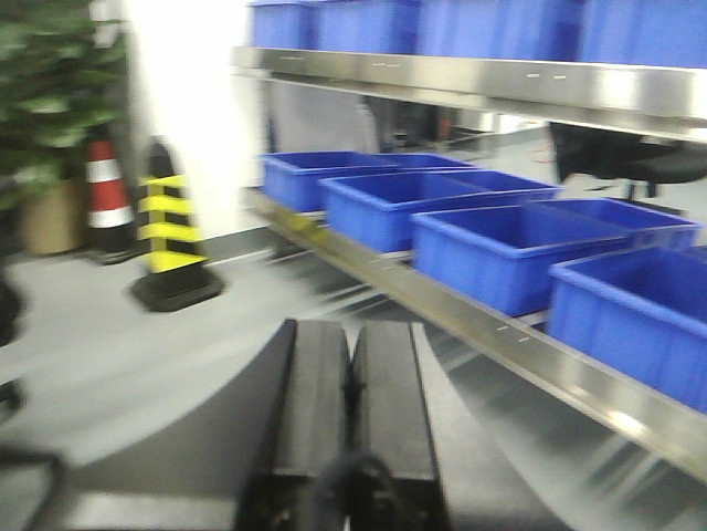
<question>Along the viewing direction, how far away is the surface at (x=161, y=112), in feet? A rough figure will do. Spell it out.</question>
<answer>Seven feet</answer>
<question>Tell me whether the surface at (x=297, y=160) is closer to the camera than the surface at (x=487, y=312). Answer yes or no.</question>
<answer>No</answer>
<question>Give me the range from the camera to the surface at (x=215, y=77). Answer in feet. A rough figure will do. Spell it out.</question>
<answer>Seven feet</answer>
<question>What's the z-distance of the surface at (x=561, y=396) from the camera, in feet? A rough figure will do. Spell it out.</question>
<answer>Four feet</answer>
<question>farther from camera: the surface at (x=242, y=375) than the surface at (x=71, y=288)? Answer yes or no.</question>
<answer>No</answer>
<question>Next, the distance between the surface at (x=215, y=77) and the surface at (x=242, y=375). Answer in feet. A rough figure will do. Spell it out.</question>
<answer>Seven feet</answer>
